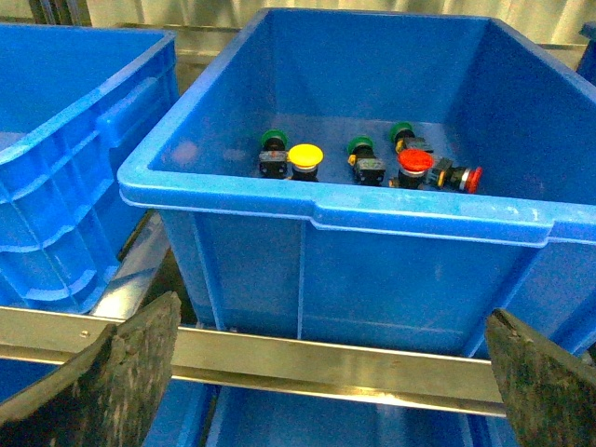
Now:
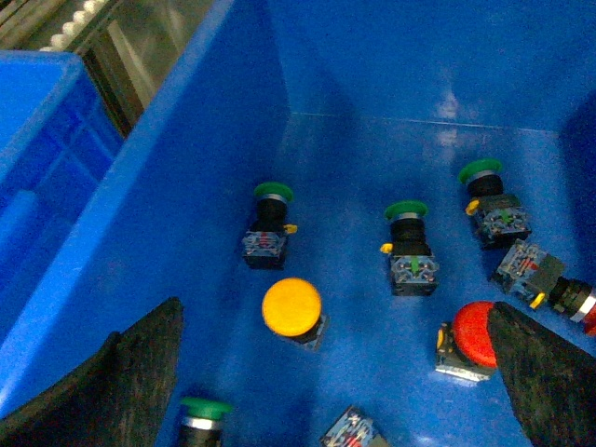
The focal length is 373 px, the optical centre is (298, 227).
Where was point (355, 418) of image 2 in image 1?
hidden
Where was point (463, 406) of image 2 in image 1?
hidden
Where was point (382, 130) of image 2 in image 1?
[336, 121]
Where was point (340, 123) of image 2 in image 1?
[308, 118]
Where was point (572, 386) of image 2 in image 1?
on the gripper
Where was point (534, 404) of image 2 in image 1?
on the gripper
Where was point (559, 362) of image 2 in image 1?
on the gripper
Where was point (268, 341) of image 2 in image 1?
hidden
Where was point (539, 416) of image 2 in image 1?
on the gripper
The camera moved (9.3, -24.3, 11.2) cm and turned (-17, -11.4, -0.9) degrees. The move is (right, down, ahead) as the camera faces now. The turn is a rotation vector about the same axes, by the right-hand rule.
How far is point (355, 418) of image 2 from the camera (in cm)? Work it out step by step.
In image 1: hidden, so can't triangulate
Depth ~ 25.0 cm
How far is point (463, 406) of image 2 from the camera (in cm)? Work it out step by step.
In image 1: hidden, so can't triangulate
Depth ~ 25.8 cm
